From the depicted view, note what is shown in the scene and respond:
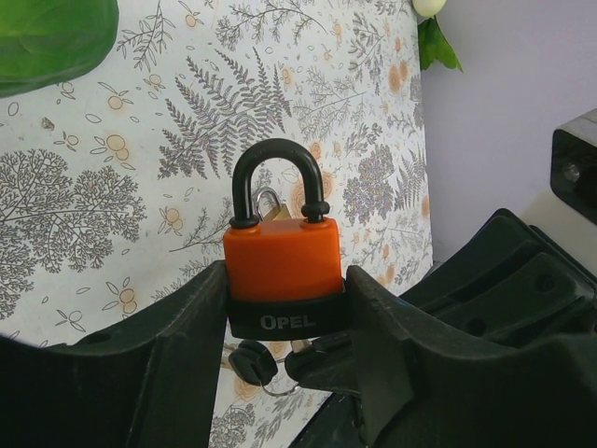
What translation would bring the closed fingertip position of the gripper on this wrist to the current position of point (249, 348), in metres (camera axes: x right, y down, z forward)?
(-0.019, 0.042, 0.033)

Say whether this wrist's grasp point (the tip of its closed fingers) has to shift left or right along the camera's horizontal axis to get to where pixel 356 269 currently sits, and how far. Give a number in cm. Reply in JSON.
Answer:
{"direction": "right", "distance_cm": 2.6}

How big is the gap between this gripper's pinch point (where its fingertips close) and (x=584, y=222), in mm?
136

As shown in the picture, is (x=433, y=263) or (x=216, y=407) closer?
(x=216, y=407)

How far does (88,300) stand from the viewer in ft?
0.70

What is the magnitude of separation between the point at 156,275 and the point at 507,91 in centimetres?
59.8

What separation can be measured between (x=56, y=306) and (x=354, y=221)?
33.7 centimetres

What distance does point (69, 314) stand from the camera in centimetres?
20.6

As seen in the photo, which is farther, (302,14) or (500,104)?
(500,104)

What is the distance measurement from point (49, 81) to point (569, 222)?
0.26m

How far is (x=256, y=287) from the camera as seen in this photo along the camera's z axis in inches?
5.13

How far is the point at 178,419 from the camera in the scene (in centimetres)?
8.6

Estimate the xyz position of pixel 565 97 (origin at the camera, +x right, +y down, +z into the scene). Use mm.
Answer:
(408, -193, 537)

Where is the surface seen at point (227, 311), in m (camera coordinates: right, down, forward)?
(-0.024, 0.031, 0.136)

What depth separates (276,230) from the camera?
130 millimetres

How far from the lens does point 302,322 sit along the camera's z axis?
131mm

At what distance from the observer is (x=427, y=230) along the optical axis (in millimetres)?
675

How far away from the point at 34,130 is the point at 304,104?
24.3 centimetres

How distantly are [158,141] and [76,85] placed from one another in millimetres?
57

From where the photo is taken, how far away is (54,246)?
0.652 ft

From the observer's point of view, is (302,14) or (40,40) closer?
(40,40)

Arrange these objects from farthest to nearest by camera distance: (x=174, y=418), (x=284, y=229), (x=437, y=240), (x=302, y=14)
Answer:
(x=437, y=240)
(x=302, y=14)
(x=284, y=229)
(x=174, y=418)

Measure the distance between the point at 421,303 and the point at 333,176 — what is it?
0.851 feet

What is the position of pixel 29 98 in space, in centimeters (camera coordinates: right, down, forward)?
(-13.5, -6.6, 18.6)

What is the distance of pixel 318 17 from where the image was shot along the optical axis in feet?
1.24

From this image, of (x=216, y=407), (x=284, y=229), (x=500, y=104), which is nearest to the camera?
(x=284, y=229)

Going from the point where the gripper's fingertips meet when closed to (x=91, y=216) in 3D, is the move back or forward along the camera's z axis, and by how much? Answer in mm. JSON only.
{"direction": "forward", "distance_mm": 64}
